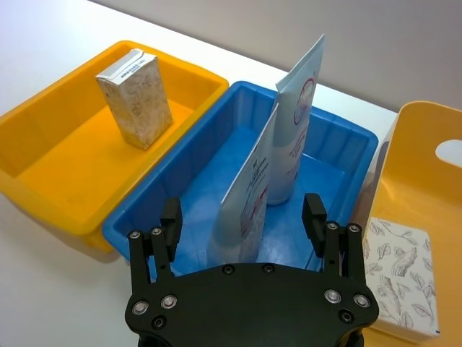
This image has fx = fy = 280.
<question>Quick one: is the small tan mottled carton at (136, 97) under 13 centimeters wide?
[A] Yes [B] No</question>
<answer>[A]</answer>
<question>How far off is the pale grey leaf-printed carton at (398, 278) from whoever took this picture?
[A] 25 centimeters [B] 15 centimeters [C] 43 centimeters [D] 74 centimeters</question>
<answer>[A]</answer>
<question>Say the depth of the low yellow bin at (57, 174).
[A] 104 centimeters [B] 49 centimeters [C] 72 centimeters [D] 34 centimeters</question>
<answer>[D]</answer>
